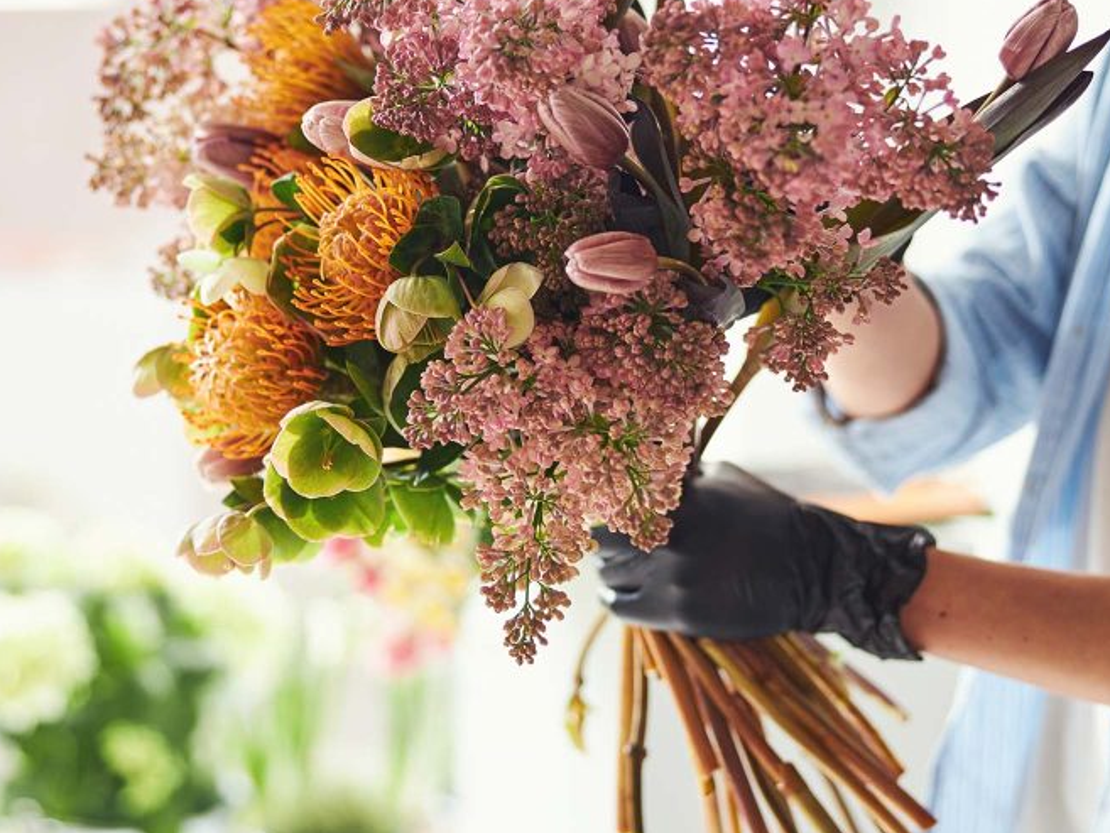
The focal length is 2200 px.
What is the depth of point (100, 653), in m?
1.795
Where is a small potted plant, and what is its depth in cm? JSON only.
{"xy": [100, 745], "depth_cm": 177.2}
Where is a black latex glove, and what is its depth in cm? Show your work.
Location: (767, 568)
Opposite edges: (602, 555), (923, 578)
Apparent span = √((923 - 602)² + (578 - 555)²) = 322 px
Physical span ≈ 15.2 cm
Distance = focal length × physical span / apparent span = 2200 × 15.2 / 322 = 103.9 cm
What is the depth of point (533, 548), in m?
0.833
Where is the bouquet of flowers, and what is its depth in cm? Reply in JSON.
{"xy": [541, 249], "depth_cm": 84.0}
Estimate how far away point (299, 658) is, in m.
1.918
